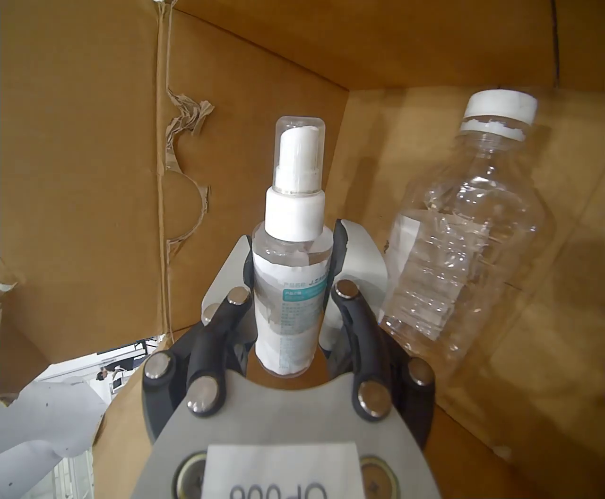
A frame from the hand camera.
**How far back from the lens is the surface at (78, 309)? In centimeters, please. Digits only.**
14.3

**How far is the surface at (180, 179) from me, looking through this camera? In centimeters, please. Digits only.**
14.7

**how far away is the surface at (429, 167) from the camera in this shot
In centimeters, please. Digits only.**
15.0

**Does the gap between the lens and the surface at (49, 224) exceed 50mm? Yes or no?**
yes

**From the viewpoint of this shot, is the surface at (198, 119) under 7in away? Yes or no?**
yes

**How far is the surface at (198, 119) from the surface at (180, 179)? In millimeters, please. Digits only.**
39

